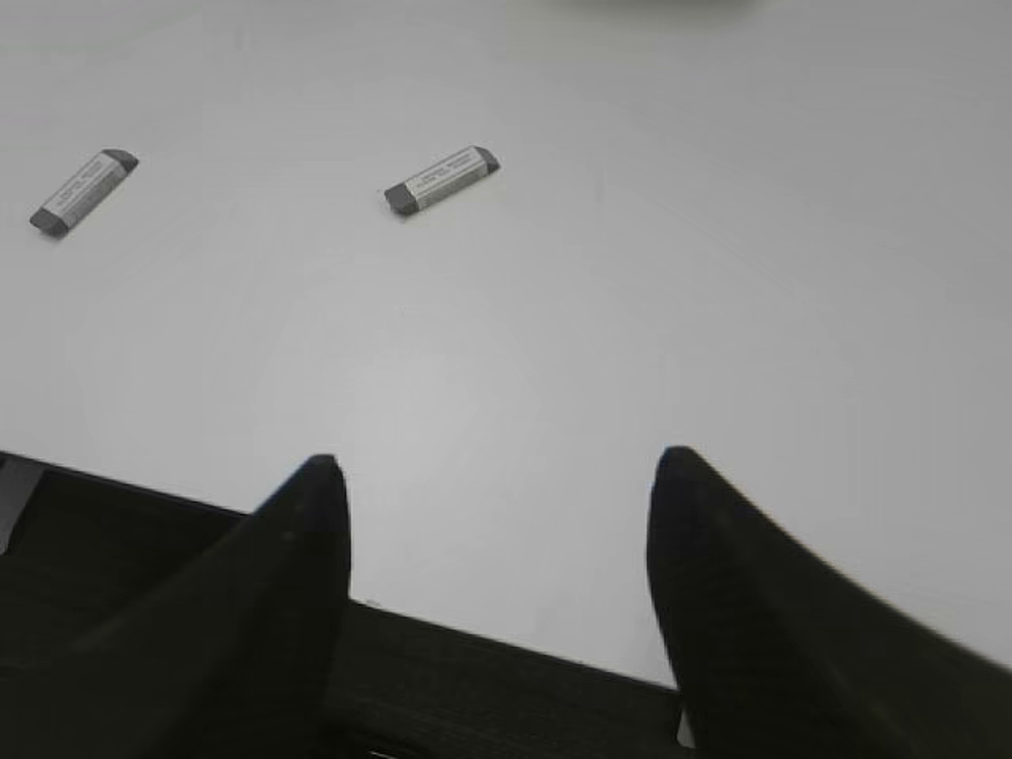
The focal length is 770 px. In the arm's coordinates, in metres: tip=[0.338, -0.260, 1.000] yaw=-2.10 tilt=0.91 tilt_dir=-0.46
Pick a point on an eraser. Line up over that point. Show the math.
Eraser: pixel (111, 166)
Going straight down, the gripper lands at: (540, 660)
Gap right in the picture: about -0.224 m
Gap up in the picture: about 0.255 m
Picture right, in the arm's axes = (cos(yaw), sin(yaw)) = (cos(-2.10), sin(-2.10)) = (-0.505, -0.863)
Picture up, in the arm's axes = (-sin(yaw), cos(yaw)) = (0.863, -0.505)
Move = gap right * picture right + gap up * picture up = -0.224 * (-0.505, -0.863) + 0.255 * (0.863, -0.505) = (0.333, 0.065) m
Goal = tip + move = (0.338, -0.260) + (0.333, 0.065) = (0.671, -0.195) m
Length of the move = sqrt(0.333^2 + 0.065^2) = 0.339 m
Lined up already (within 0.02 m)? 0.339 >= 0.02, so no
